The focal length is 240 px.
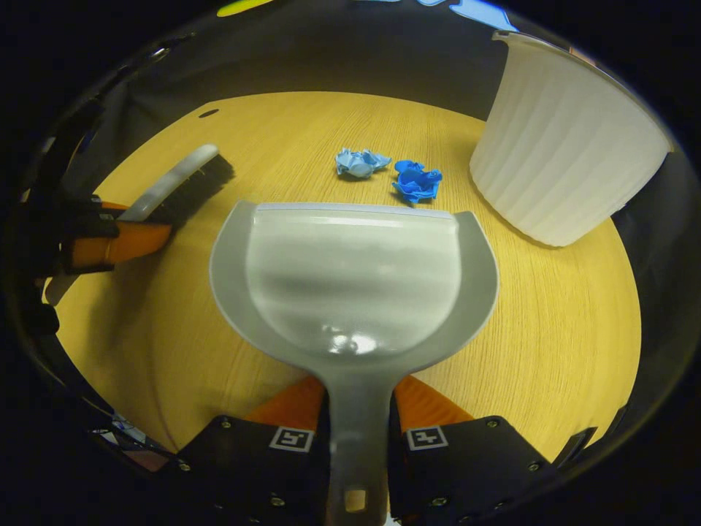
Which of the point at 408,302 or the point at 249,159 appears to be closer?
the point at 408,302

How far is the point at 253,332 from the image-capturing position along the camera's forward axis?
0.428 feet

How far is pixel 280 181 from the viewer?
0.252 m

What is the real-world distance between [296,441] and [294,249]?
0.491ft

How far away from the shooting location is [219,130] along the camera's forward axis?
1.114 feet

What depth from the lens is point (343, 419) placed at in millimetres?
90

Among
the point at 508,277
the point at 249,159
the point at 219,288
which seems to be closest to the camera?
the point at 219,288

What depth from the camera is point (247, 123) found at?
0.345 m

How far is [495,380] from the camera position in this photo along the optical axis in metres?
0.146

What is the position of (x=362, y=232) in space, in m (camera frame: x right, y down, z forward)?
(0.010, -0.027, 0.184)

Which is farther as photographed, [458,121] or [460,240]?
[458,121]

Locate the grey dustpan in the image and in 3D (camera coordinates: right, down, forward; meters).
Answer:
(353,270), at (0.002, 0.007, 0.174)

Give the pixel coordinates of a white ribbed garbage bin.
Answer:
(564,168)

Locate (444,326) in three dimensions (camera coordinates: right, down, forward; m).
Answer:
(0.067, 0.051, 0.152)

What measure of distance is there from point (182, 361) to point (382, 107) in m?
0.557

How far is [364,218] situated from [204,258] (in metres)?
0.160

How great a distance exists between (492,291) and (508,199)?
150 millimetres

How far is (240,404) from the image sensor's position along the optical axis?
136mm

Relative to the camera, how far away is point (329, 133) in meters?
0.311
